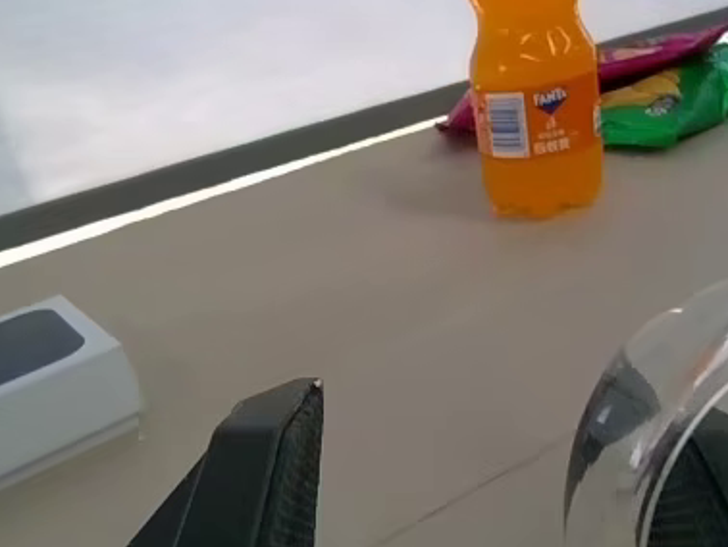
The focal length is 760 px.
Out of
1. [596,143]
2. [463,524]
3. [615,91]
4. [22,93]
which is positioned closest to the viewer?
[463,524]

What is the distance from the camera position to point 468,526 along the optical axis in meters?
0.184

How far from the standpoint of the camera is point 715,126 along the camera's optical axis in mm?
486

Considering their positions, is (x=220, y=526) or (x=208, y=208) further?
(x=208, y=208)

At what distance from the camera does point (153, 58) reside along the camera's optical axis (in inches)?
26.63

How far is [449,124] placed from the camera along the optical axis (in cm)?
54.7

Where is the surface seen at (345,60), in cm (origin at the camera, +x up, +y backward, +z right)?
(20.3, -75.7, -1.7)

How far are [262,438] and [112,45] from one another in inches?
25.56

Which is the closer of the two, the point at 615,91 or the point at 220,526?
the point at 220,526

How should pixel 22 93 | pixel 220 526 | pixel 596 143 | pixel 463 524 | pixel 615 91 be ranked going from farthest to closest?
pixel 22 93 → pixel 615 91 → pixel 596 143 → pixel 463 524 → pixel 220 526

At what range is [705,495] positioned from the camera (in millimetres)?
70

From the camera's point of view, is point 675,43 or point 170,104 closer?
point 675,43

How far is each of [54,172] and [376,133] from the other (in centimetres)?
30.2

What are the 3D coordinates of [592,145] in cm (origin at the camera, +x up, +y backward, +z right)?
(6.3, -38.5, 11.4)

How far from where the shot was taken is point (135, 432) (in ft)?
0.886

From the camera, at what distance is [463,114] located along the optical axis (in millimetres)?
537

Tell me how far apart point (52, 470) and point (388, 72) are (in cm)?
60.3

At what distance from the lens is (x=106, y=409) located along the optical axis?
264 millimetres

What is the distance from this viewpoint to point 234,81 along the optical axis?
711 millimetres

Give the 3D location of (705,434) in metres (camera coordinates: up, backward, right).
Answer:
(-0.017, -0.076, 0.035)

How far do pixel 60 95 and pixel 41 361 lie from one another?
44.3 cm

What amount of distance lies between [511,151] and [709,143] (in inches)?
6.02

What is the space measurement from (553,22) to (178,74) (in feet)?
1.349
